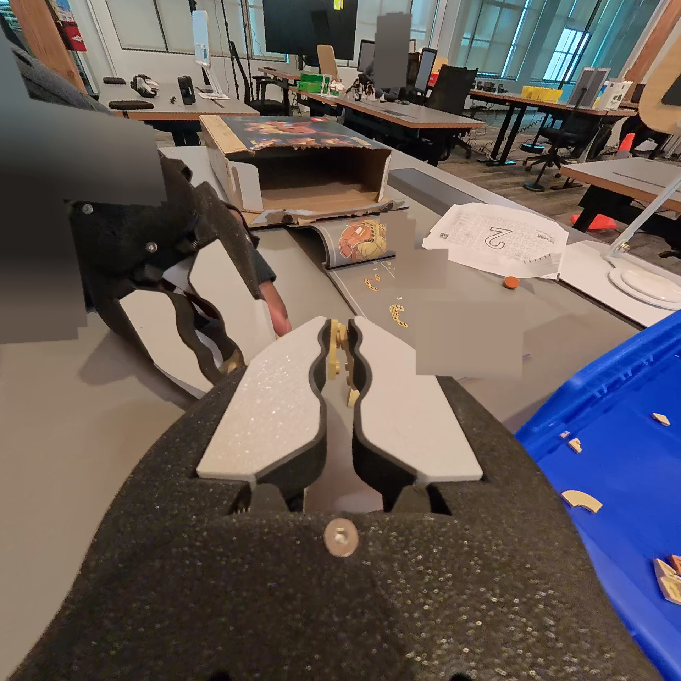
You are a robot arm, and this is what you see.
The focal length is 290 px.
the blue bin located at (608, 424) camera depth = 21 cm.
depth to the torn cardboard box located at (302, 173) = 57 cm.
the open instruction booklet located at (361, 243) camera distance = 32 cm.
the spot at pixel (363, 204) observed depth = 48 cm.
